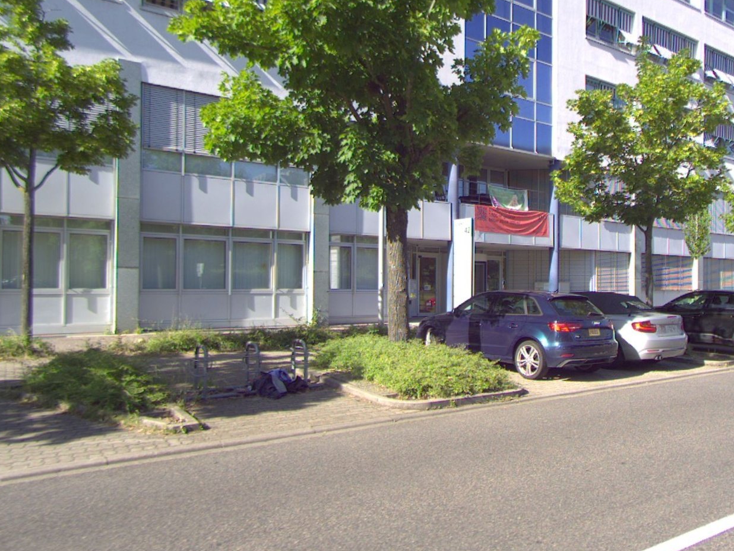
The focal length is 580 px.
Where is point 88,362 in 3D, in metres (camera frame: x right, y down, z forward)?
(-3.30, 1.00, 7.31)

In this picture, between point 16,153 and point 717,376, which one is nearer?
point 717,376

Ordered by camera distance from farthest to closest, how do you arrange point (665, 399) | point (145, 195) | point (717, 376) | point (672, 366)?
point (145, 195) → point (672, 366) → point (717, 376) → point (665, 399)

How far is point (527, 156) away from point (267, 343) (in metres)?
15.7

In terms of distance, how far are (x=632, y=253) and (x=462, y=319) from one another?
18580mm

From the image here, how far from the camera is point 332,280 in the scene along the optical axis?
19.2 meters

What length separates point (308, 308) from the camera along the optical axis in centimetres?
1806

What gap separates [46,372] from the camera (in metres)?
7.73

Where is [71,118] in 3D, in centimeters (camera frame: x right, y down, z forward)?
(-587, -302, 1228)

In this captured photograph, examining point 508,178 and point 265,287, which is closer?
point 265,287

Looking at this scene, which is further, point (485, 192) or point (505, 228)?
point (485, 192)

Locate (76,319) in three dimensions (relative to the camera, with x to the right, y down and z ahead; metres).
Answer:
(-7.18, 1.06, 15.28)

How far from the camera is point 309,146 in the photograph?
8.59 meters

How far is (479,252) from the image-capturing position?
24177 mm

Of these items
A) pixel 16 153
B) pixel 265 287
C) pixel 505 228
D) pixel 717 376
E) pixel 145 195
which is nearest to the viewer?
pixel 717 376

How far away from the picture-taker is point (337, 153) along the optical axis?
8.45 meters

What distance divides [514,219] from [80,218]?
14.9 m

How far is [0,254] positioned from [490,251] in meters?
18.1

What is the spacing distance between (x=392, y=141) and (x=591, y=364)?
5.33 m

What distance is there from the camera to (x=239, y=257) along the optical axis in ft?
57.9

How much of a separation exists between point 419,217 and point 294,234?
4.64 meters

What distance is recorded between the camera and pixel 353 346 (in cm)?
953

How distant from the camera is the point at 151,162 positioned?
16018 mm
